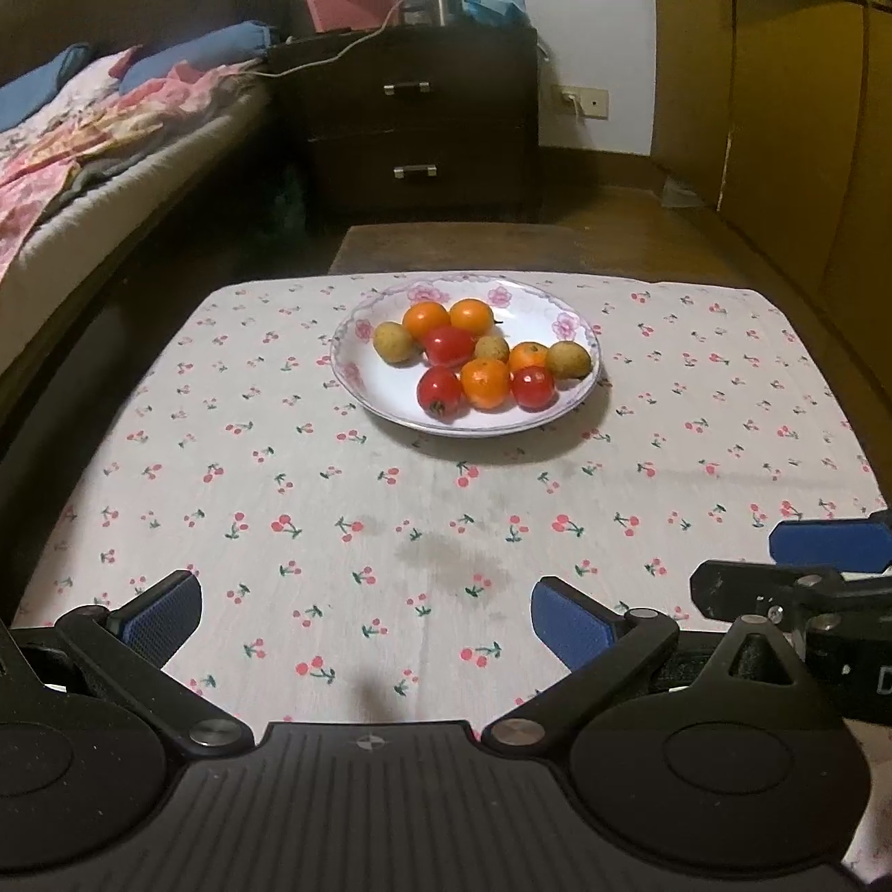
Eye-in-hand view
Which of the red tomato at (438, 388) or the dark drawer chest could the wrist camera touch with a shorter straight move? the red tomato
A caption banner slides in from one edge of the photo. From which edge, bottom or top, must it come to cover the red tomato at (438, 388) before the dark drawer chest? bottom
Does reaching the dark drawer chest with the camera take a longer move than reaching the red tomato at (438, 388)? yes
